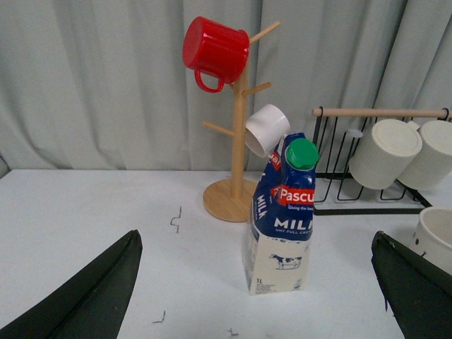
[request] Please state the horizontal and vertical adjustment that aligns the gripper's axis with the cup near (215, 49). A rough figure will do. Say it as you would aloud.
[reply] left: one inch; up: one inch
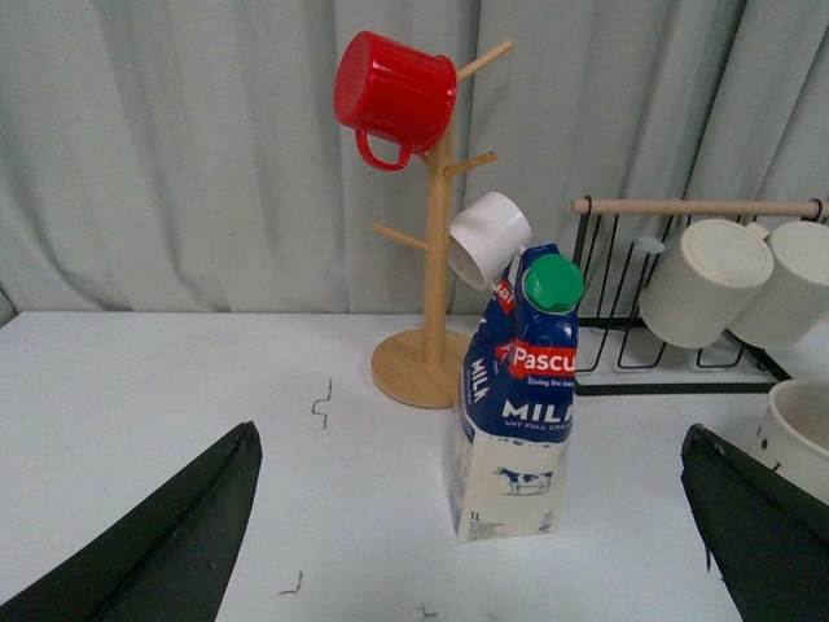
[request] Please state the horizontal and vertical adjustment that aligns the gripper's axis with the cup near (395, 91). A rough figure will do. Say it as you would aloud.
[reply] left: one inch; up: one inch
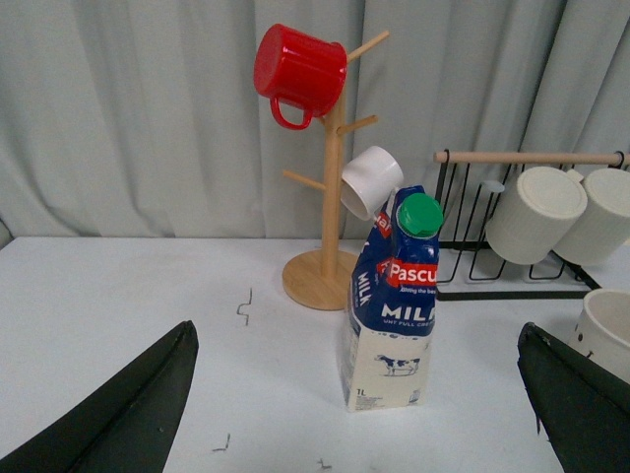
[request] Please state the horizontal and vertical adjustment that aligns the gripper's axis with the cup near (300, 69). A rough figure will do. Say it as you would aloud.
[reply] left: one inch; up: one inch
